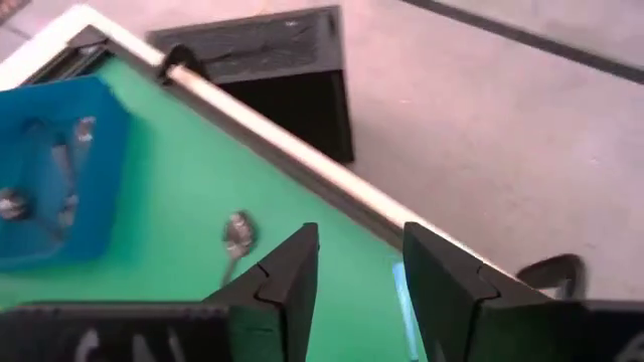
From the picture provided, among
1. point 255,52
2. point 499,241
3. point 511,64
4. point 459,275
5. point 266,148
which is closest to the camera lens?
point 459,275

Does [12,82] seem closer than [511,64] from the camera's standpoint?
Yes

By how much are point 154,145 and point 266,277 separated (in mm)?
481

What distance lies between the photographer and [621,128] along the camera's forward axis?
3.927ft

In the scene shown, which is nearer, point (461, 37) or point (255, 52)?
point (255, 52)

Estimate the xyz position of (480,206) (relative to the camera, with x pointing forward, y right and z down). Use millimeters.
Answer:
(1164, 559, 88)

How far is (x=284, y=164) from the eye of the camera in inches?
16.82

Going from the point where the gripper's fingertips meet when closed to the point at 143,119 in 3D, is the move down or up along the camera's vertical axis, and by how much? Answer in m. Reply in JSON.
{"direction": "up", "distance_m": 0.116}

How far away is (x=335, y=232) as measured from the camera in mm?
390

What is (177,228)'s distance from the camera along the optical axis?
42.2 cm

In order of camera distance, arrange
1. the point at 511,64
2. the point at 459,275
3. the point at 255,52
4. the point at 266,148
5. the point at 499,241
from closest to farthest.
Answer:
1. the point at 459,275
2. the point at 266,148
3. the point at 255,52
4. the point at 499,241
5. the point at 511,64

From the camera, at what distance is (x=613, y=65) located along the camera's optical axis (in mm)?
1300

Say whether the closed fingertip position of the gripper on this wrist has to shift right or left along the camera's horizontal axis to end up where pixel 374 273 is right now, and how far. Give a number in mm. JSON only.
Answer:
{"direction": "right", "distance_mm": 46}

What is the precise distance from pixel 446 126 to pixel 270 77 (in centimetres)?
78.0

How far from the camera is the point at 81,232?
0.381 metres

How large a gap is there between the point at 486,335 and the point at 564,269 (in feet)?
1.116

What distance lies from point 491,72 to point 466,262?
5.043 feet

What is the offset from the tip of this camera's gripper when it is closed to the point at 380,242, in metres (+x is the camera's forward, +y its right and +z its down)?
(0.268, 0.055, 0.052)

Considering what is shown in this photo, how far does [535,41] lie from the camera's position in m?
1.400

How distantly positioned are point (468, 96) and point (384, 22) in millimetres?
562

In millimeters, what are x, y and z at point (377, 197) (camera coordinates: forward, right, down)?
(386, 63, 18)

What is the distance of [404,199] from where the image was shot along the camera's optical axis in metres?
1.216

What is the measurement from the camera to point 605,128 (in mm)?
1207

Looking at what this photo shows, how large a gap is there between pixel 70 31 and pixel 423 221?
66.3 centimetres

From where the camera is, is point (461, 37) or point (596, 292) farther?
point (461, 37)

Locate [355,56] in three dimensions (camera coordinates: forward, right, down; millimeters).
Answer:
(1514, 145, -583)

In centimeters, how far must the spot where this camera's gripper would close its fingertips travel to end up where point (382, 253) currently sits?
27.7
